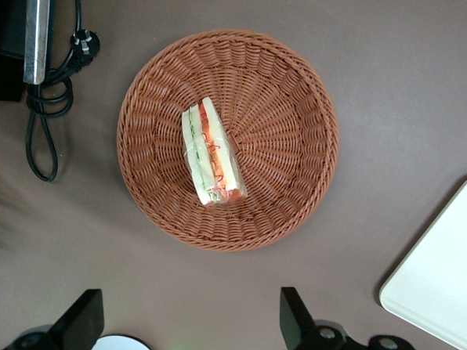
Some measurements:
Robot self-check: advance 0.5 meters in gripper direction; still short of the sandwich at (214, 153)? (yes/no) no
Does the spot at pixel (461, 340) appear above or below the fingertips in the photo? below
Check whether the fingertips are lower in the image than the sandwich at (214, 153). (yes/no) yes
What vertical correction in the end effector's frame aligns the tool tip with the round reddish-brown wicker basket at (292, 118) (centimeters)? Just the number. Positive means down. -11.0
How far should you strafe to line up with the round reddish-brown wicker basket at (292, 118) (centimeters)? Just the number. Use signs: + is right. 10.1
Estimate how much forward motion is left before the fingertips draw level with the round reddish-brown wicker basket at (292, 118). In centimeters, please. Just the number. 28.5
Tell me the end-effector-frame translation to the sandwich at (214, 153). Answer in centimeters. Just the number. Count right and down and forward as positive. [-0.6, -6.4, 21.2]
